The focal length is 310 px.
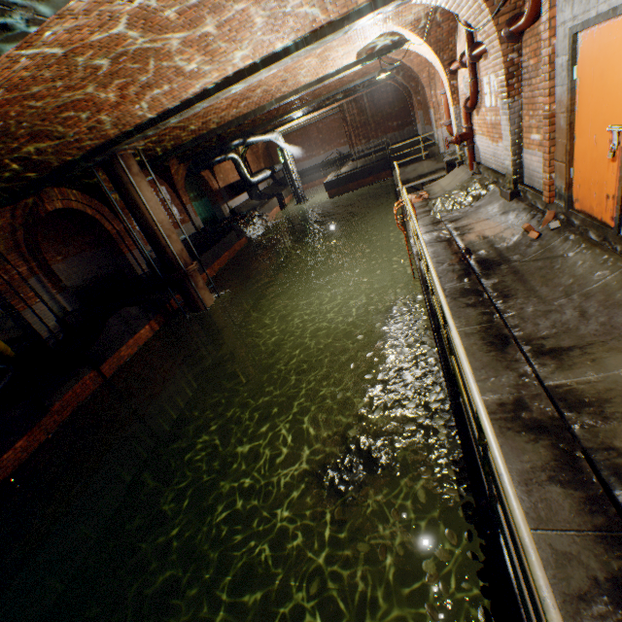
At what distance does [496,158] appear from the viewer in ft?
24.7

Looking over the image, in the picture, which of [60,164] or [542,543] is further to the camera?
[60,164]

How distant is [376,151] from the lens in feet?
78.0

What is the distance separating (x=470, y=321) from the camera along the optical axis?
433 cm

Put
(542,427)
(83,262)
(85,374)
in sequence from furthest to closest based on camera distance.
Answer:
(83,262), (85,374), (542,427)

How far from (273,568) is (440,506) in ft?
13.7

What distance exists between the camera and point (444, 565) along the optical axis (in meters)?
5.93

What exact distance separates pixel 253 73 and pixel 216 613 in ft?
37.9

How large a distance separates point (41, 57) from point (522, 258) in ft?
22.6

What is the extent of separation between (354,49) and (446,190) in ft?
15.8

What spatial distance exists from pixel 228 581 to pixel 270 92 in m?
13.7

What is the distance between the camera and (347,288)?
18938 millimetres

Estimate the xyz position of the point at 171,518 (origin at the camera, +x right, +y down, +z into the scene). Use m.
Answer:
(-4.13, 6.14, 9.20)

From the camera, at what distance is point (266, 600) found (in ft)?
22.5

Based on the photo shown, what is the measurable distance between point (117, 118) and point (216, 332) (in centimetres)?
796

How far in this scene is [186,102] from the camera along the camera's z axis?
654 centimetres

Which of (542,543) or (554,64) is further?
(554,64)

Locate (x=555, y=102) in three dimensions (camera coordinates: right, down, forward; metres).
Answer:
(3.44, -2.93, 4.37)

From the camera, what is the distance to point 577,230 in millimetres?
4473

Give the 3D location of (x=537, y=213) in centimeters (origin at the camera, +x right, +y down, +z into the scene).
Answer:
(394, -170, 541)

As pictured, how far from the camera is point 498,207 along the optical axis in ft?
21.8

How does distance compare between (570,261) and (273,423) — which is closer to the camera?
(570,261)

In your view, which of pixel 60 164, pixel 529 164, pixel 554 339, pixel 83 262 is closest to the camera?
pixel 554 339
